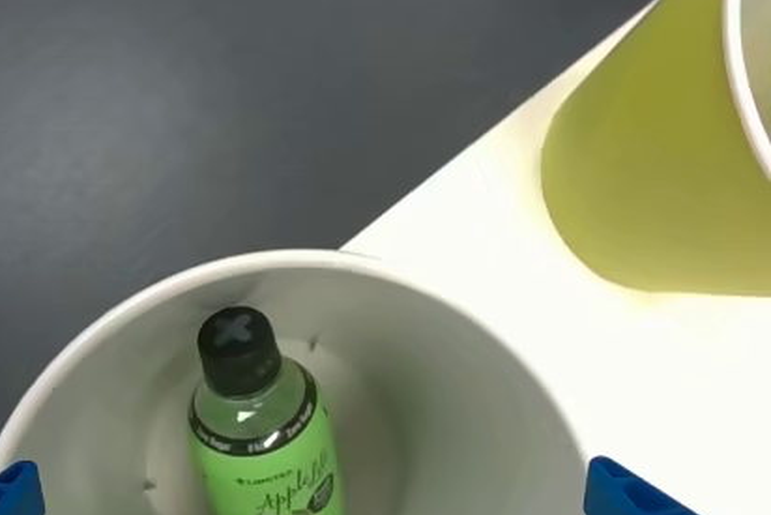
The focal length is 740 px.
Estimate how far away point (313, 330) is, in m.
0.436
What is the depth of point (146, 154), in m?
1.204
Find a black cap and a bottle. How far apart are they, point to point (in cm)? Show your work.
Black cap: pixel (236, 349), depth ≈ 28.3 cm
Bottle: pixel (264, 444), depth ≈ 29.8 cm
Offset in the image plane ≈ 4.1 cm
Depth offset = 29.8 − 28.3 = 1.5 cm
Total distance = √(offset in the image plane² + depth offset²) = √(4.1² + 1.5²) = 4.4 cm
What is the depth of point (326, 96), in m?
1.236
